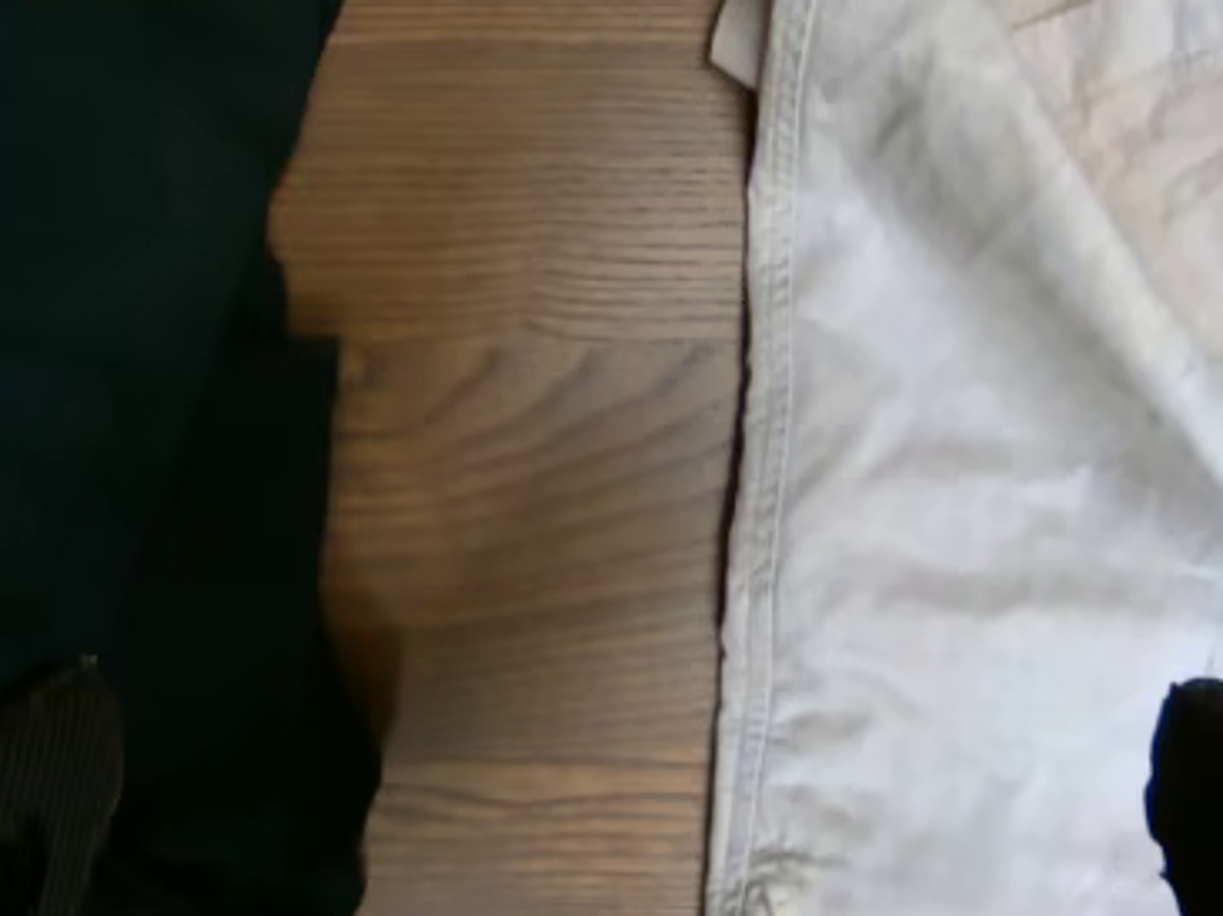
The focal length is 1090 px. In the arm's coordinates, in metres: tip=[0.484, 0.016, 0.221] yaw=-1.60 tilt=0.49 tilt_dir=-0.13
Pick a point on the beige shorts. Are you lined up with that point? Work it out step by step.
Beige shorts: at (1167, 432)
Where the gripper would land: (596, 472)
Gap right in the picture: about 0.174 m
Gap up in the picture: about 0.013 m
Picture right, in the arm's axes = (cos(yaw), sin(yaw)) = (cos(-1.60), sin(-1.60)) = (-0.029, -1.000)
Picture up, in the arm's axes = (-sin(yaw), cos(yaw)) = (1.000, -0.029)
Move = gap right * picture right + gap up * picture up = 0.174 * (-0.029, -1.000) + 0.013 * (1.000, -0.029) = (0.008, -0.174) m
New position = tip + move = (0.484, 0.016) + (0.008, -0.174) = (0.492, -0.158) m
Distance to move = sqrt(0.008^2 + (-0.174)^2) = 0.174 m
Lined up (within 0.02 m)? 0.174 >= 0.02, so no
